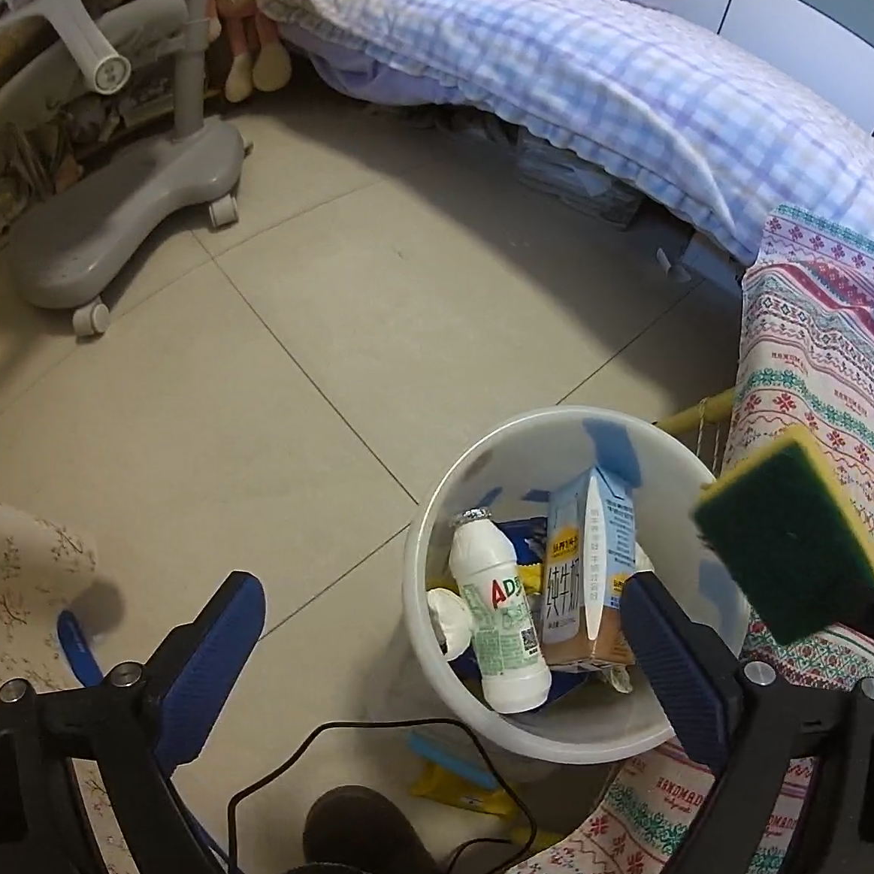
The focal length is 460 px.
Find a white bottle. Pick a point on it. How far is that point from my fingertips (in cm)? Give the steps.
Where the fingertips would meet: pixel (445, 568), depth ≈ 13.1 cm
White bottle: pixel (515, 678), depth ≈ 21.7 cm
Forward = object depth − fingertip depth = 21.7 − 13.1 = 8.6 cm
Right of the fingertips ≈ 3.6 cm
Down from the fingertips ≈ 8.5 cm
Distance = √(forward² + right² + down²) = √(8.6² + 3.6² + 8.5²) = 12.6 cm
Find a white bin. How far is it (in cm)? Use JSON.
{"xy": [544, 448], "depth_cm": 26.4}
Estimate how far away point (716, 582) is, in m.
0.224
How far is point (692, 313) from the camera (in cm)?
74.4
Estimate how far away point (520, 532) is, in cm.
32.4
